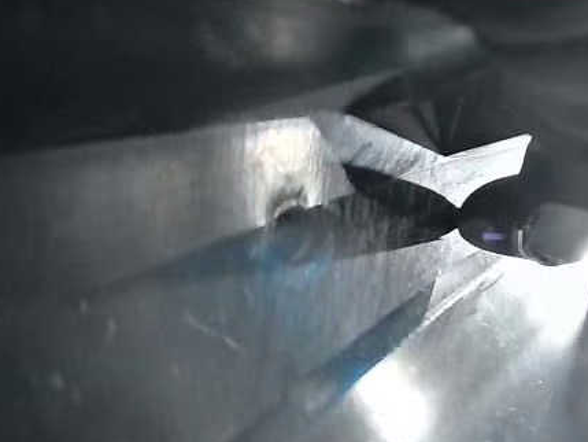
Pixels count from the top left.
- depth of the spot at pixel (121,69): 6 centimetres.
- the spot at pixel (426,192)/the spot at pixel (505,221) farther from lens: The spot at pixel (426,192).
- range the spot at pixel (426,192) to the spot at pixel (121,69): 7 centimetres.
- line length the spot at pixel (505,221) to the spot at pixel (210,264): 6 centimetres.
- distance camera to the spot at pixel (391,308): 9 centimetres.
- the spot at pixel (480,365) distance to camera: 11 centimetres.
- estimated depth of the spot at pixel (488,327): 11 centimetres.
